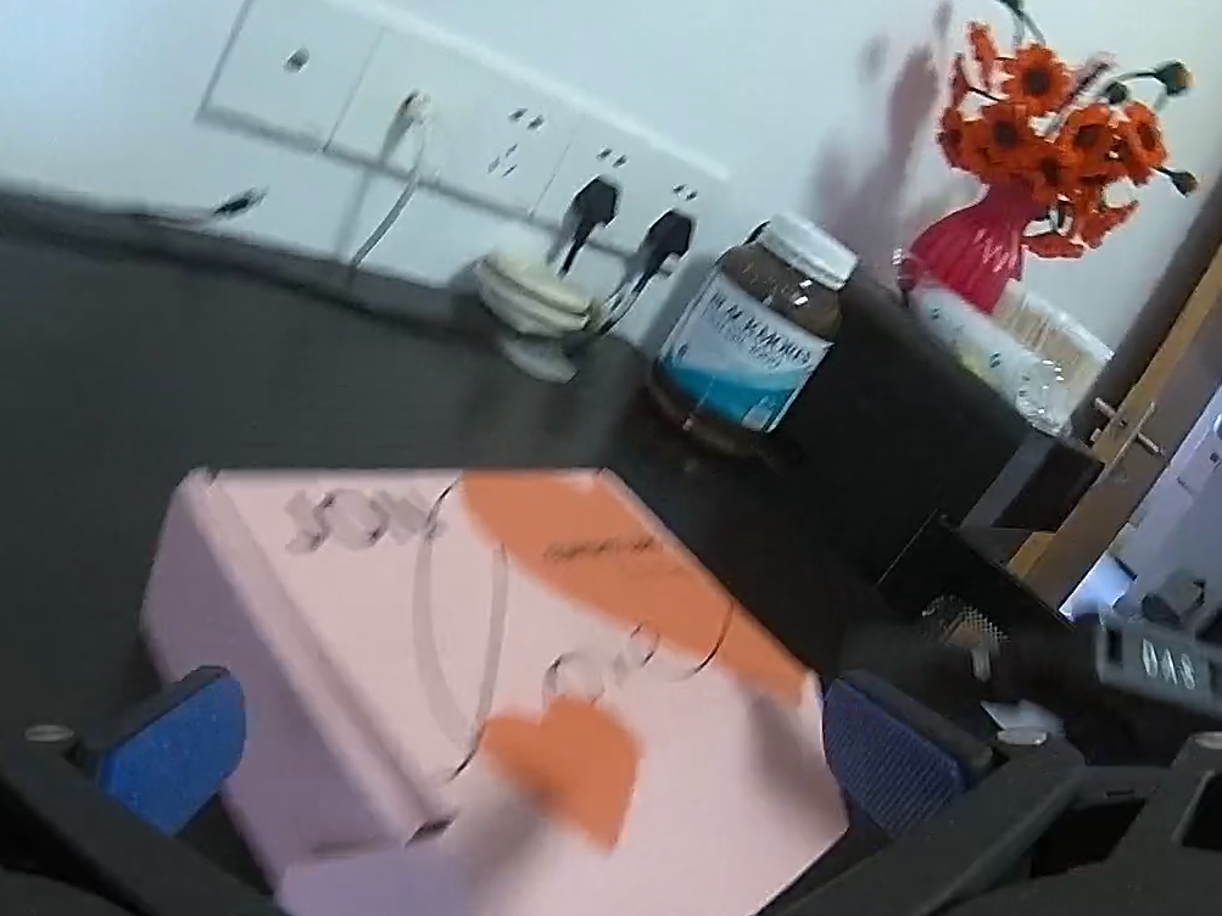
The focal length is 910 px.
Please say whether the bottle is narrow enough for gripper fingers that open to 200 millimetres. Yes or no?
yes
quick one: does the bottle move right or left to get to the pink cardboard box at pixel column 515, row 714?
left
Relative to the photo, should the pink cardboard box at pixel column 515, row 714 be pushed down or up so it arrives at the bottle?
up
